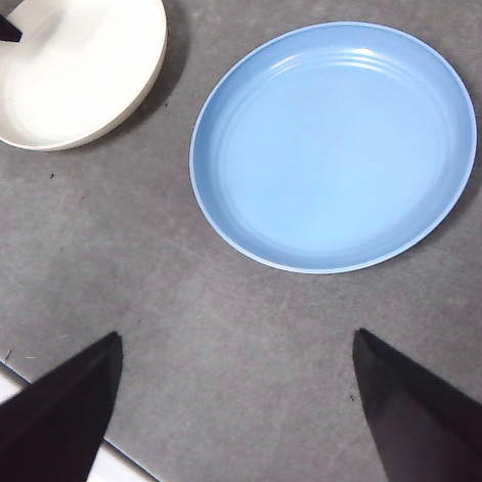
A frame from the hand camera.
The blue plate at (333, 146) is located 255 millimetres from the end effector's fingertips.
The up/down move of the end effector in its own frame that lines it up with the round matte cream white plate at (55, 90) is 41 millimetres up.
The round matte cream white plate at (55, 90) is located 395 millimetres from the end effector's fingertips.
